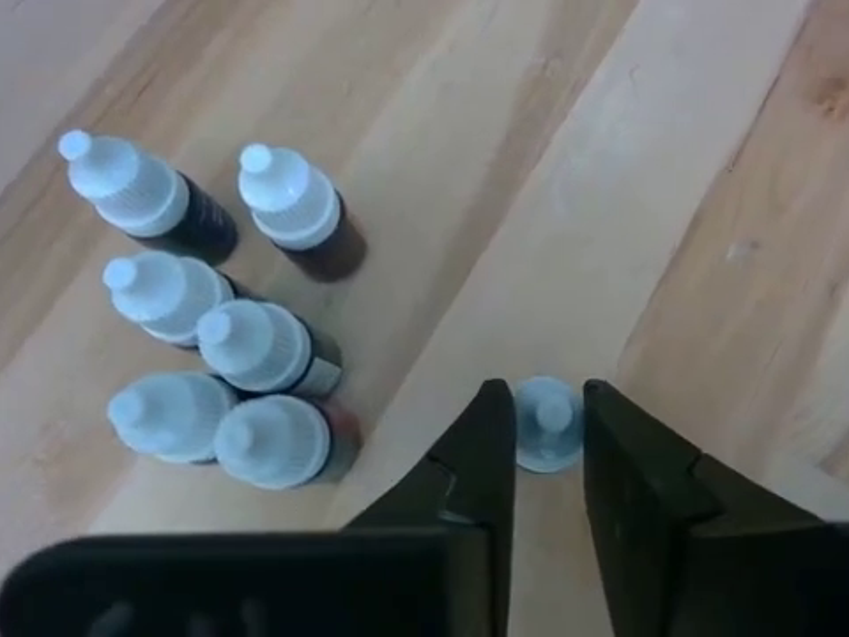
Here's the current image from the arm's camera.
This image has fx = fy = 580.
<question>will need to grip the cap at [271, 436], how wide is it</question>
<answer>~2.0 cm</answer>
